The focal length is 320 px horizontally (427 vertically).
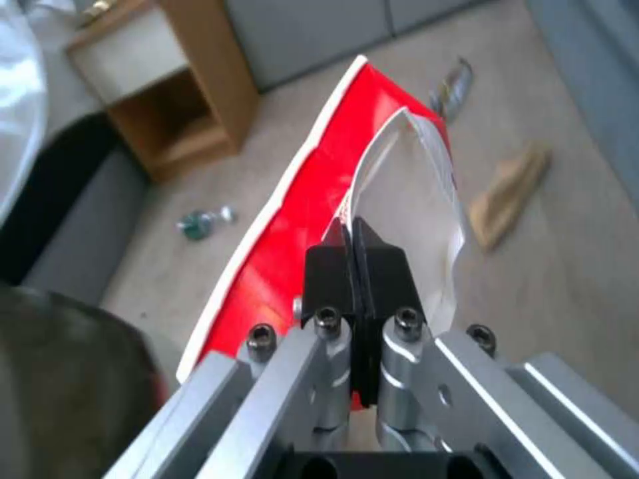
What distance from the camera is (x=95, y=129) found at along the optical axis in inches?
42.39

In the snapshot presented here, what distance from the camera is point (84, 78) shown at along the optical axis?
3.366 feet

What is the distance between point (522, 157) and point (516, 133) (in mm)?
119

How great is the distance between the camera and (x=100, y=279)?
3.347 feet

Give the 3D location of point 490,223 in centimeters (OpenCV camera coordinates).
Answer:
(31.0, -2.0, 59.1)

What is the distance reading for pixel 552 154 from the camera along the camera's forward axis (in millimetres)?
652

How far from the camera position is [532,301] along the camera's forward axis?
1.685 feet

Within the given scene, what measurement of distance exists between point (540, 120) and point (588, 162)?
0.136 meters

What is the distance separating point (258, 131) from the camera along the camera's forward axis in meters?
1.200

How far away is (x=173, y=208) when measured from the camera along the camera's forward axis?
1.140m

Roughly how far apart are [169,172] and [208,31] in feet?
1.419

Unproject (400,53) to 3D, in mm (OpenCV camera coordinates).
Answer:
(270, -470, 1103)

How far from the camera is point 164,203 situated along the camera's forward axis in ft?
3.881

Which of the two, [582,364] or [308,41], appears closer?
[582,364]

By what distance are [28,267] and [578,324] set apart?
122.9cm

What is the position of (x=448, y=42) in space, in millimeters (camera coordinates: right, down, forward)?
(401, -461, 1020)

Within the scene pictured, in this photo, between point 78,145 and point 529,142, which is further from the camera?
point 78,145

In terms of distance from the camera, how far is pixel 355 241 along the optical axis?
131 mm

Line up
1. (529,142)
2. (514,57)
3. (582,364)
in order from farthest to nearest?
(514,57), (529,142), (582,364)

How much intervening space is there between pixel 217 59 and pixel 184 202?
38.1 cm

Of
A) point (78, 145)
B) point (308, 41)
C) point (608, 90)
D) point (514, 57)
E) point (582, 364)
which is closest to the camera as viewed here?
point (582, 364)

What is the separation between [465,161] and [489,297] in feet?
0.923

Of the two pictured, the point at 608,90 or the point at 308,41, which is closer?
the point at 608,90
